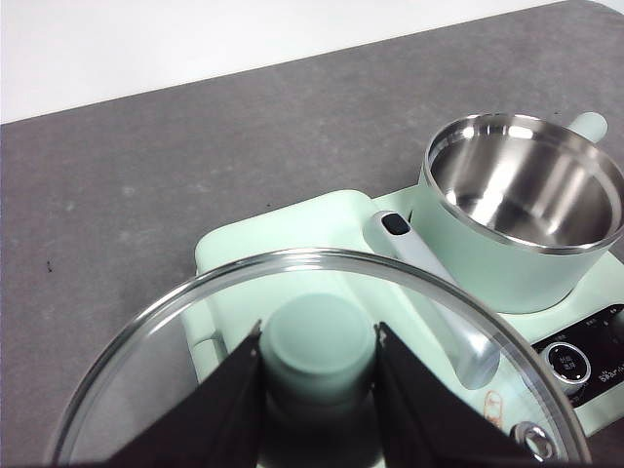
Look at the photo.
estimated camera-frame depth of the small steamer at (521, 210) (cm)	42.0
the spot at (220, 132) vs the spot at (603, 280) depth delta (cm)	21.2
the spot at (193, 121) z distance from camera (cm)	61.6
